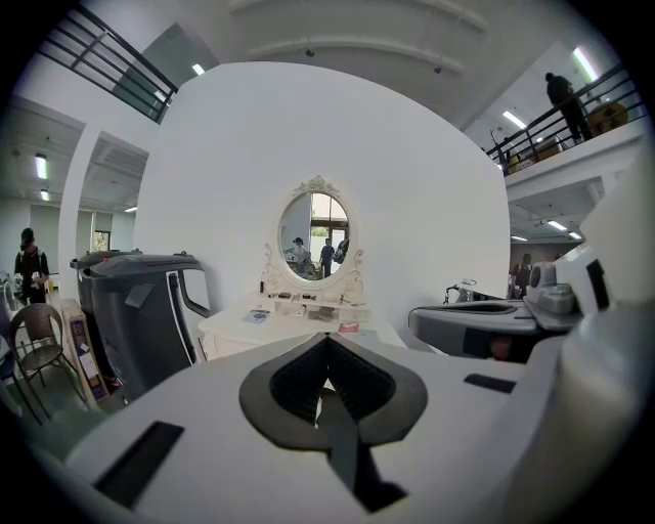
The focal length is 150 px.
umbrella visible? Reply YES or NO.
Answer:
NO
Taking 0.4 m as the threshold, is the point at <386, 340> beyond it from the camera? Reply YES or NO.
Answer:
YES
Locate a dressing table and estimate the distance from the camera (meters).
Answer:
<268, 331>, 0.661 m
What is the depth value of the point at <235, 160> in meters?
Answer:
0.930 m
